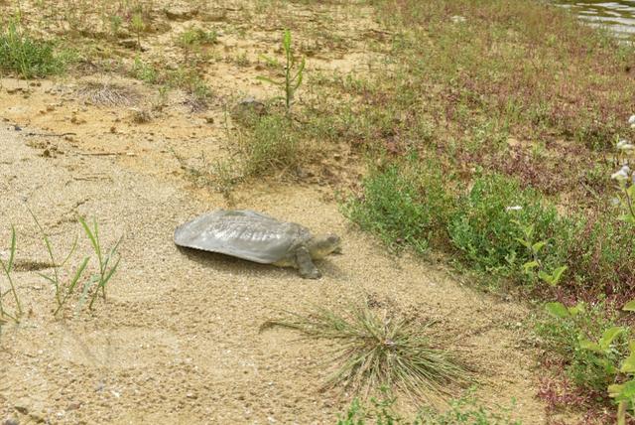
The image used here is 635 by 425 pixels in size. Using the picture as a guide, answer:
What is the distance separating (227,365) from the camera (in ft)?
10.2

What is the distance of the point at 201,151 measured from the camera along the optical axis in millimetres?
5539

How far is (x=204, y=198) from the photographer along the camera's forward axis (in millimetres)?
4898

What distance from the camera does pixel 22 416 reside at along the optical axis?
106 inches

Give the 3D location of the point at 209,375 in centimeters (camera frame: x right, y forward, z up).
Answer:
(-47, 303, -72)

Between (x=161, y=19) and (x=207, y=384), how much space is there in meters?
7.04

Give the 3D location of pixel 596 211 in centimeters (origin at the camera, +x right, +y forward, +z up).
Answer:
(197, 486, 1)

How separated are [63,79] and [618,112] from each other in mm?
5516

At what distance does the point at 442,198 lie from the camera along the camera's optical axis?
4645 mm

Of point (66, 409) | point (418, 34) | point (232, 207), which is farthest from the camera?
point (418, 34)

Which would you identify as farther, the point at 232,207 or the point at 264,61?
the point at 264,61

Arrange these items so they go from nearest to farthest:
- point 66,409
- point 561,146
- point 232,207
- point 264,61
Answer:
point 66,409 < point 232,207 < point 561,146 < point 264,61

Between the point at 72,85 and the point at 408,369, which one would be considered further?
the point at 72,85

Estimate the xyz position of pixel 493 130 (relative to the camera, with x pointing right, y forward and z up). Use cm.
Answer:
(164, 639, 76)

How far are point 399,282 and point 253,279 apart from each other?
2.85 feet

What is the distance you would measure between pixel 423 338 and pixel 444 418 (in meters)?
0.69

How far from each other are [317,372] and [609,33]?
9723 mm

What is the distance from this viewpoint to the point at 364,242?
454 cm

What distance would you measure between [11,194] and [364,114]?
10.5 feet

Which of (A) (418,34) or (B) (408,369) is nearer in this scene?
(B) (408,369)

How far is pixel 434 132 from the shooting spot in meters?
6.30

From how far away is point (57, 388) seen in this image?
285 centimetres

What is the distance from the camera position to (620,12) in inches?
511
